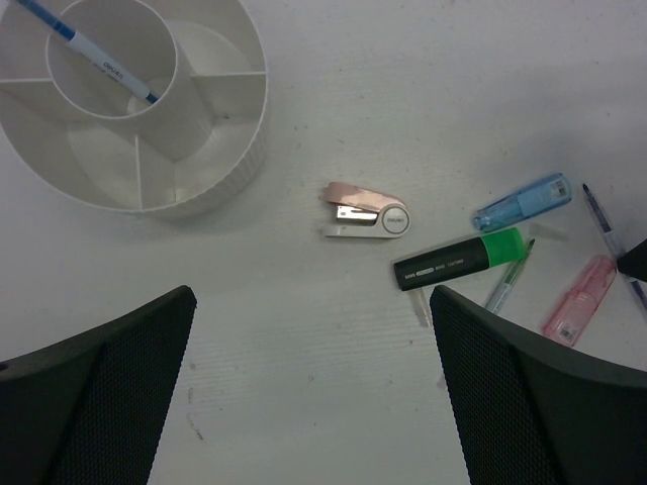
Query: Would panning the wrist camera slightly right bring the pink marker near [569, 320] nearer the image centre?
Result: Yes.
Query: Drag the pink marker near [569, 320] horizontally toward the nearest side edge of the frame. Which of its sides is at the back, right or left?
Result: Left.
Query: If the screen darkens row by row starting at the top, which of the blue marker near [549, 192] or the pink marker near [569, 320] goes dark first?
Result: The blue marker.
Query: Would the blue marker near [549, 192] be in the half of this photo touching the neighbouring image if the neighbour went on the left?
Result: No.
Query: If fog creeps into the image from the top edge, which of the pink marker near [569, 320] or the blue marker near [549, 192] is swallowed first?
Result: The blue marker.
